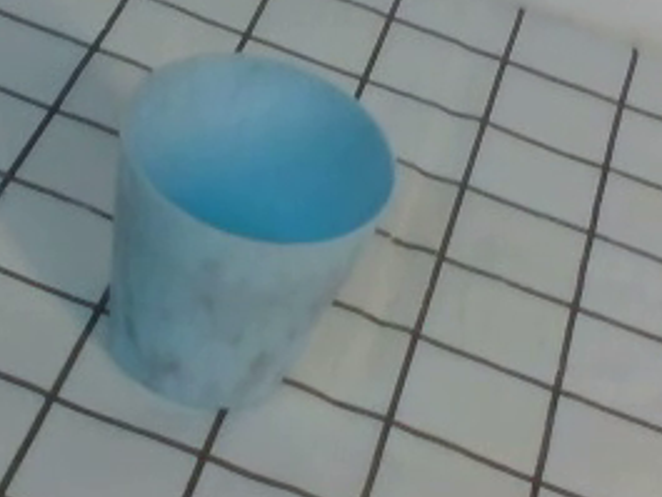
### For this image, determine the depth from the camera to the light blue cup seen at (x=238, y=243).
Around 38.6 cm.

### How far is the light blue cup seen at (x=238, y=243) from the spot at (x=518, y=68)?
roughly 26.2 cm

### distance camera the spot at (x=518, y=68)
Somewhere near 61.9 cm.

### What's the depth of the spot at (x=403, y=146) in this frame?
Looks like 56.8 cm.

